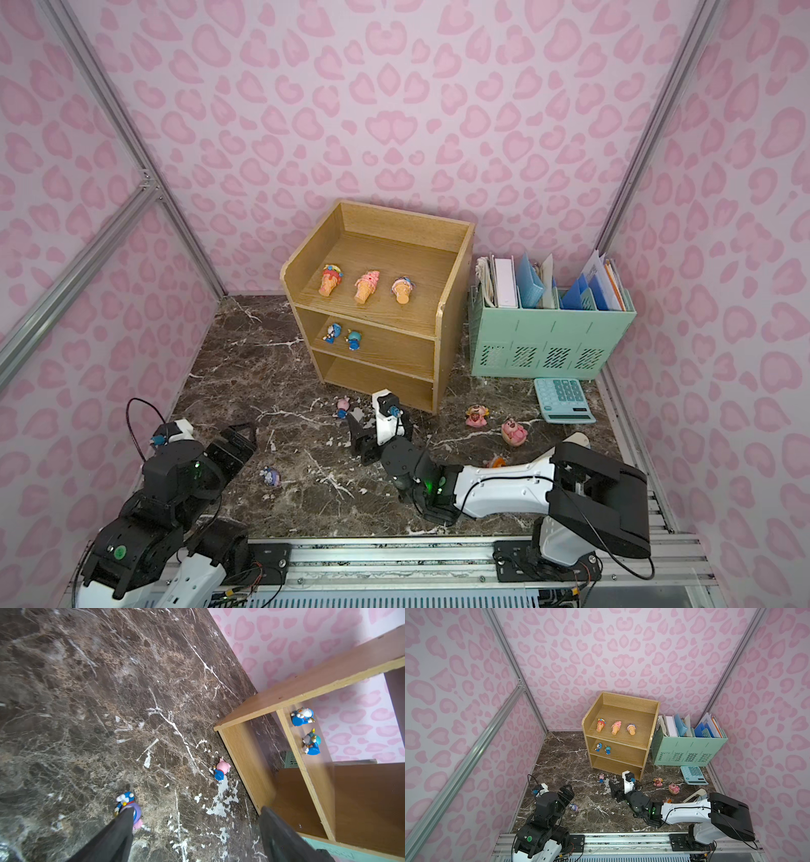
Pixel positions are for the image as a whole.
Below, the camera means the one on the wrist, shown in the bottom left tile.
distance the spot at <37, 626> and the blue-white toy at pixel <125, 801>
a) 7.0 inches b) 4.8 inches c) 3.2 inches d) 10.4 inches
d
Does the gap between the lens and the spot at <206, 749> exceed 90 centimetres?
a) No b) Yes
a
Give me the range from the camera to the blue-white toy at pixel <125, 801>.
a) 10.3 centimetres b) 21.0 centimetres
b
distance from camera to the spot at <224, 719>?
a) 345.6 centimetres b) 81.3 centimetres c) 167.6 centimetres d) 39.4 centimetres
d
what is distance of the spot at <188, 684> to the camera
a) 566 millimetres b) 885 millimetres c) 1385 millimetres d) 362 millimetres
d
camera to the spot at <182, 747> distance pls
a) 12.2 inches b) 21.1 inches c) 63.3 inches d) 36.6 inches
a
